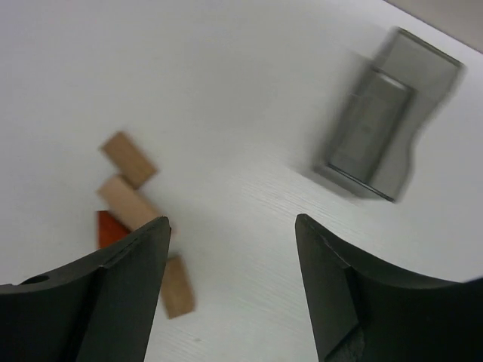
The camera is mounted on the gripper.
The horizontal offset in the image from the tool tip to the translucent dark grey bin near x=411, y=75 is 19.1 cm to the right.
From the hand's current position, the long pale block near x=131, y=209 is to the left.
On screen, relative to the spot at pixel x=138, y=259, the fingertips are higher.
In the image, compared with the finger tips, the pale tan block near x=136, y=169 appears higher.
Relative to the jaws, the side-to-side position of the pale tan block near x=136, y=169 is 10.8 cm to the left.
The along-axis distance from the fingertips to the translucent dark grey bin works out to 21.6 cm.
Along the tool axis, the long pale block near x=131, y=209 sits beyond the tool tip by 10.0 cm.
